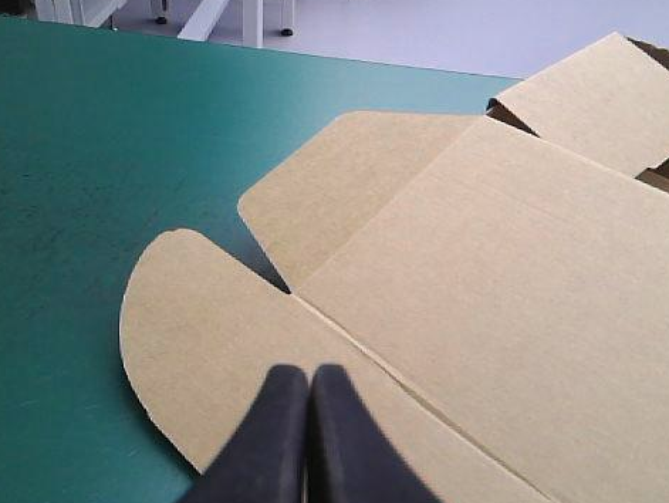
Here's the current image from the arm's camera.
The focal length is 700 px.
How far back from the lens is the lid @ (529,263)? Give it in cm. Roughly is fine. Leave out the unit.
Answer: 39
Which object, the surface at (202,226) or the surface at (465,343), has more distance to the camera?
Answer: surface at (202,226)
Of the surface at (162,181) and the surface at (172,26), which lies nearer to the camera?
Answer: surface at (162,181)
